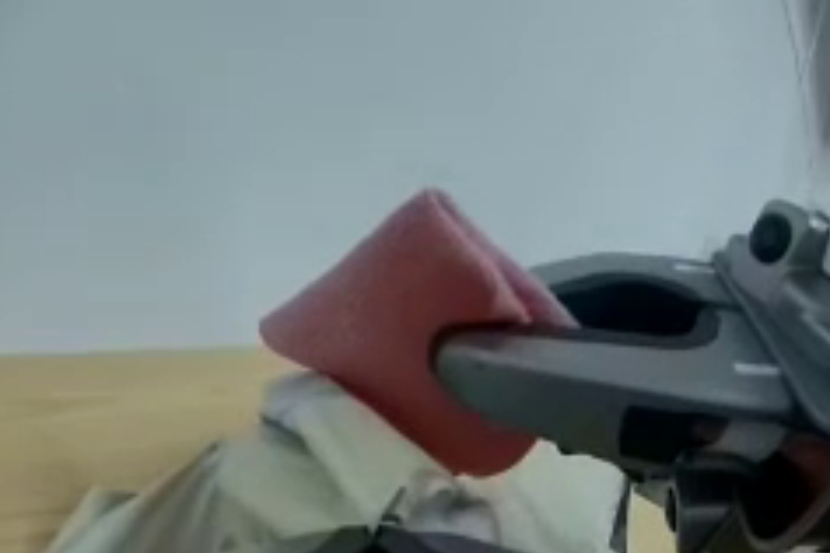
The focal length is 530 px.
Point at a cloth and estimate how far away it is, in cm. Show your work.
Position in the image: (386, 306)
Endpoints: (372, 409), (512, 262)
Span in the image = √((512 − 372)² + (409 − 262)²) = 203 px
Physical span ≈ 6.7 cm
Distance = focal length × physical span ÷ span in the image = 530 × 6.7 ÷ 203 = 17.5 cm
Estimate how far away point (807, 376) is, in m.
0.124
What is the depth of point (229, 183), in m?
0.494
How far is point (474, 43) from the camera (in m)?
0.641
